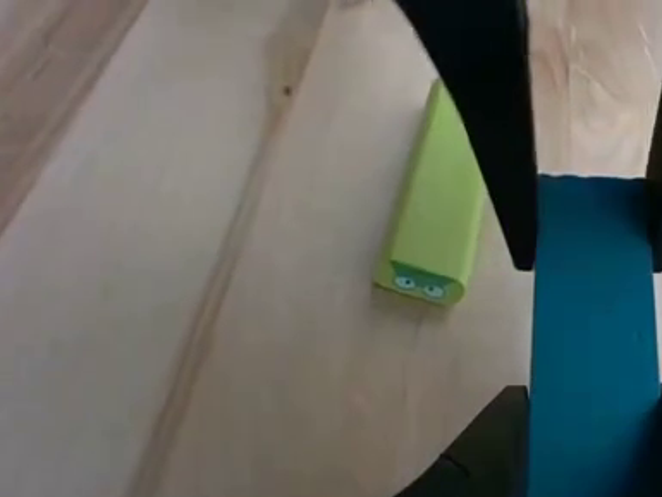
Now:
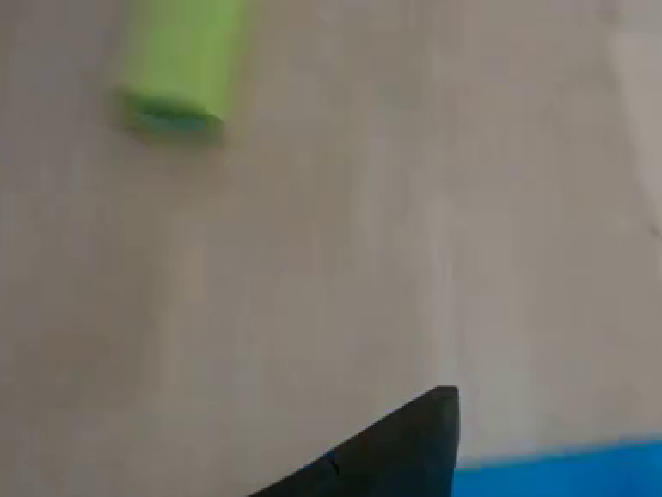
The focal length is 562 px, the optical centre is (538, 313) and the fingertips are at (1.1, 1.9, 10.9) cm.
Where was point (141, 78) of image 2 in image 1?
[398, 251]
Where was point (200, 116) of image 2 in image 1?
[448, 283]
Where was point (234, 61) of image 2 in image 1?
[477, 238]
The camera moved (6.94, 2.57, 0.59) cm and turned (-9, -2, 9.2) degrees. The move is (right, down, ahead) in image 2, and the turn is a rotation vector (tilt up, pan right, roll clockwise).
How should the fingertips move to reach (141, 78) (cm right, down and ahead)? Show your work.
In image 1: (398, 251)
Lens distortion: small
Without the rotation = (398, 251) rotated by (9, 2, -9.2) degrees = (400, 183)
Disparity in x = 400 − 141 = 259 px
Pixels from centre = 400 − 538 = -138 px
Depth = (focal length × move right − pixels from centre × move ahead) / disparity = (562 × 6.94 − (-138) × 0.59) / 259 = (3900.28 − (-81.42)) / 259 = 3981.7 / 259 = 15.4 cm
Right of the camera = (x − centre x) × depth / focal length = (141 − 538) × 15.4 / 562 = -10.9 cm
Down from the camera = (y − centre y) × depth / focal length = (78 − 313) × 15.4 / 562 = -6.4 cm
Offset = (right, down, depth) − fingertips = (-10.9, -6.4, 15.4) − (1.1, 1.9, 10.9) = (-12.0, -8.3, 4.5) cm
Would closing now pinch that exact spot? no
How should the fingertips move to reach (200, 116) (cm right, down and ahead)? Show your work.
In image 1: (448, 283)
Lens distortion: small
Without the rotation = (448, 283) rotated by (9, 2, -9.2) degrees = (456, 207)
Disparity in x = 456 − 200 = 256 px
Pixels from centre = 456 − 538 = -82 px
Depth = (focal length × move right − pixels from centre × move ahead) / disparity = (562 × 6.94 − (-82) × 0.59) / 256 = (3900.28 − (-48.38)) / 256 = 3948.66 / 256 = 15.4 cm
Right of the camera ≈ -9.4 cm
Down from the camera ≈ -5.5 cm
Offset = (right, down, depth) − fingertips = (-9.4, -5.5, 15.4) − (1.1, 1.9, 10.9) = (-10.5, -7.4, 4.5) cm
Would closing now pinch that exact spot? no
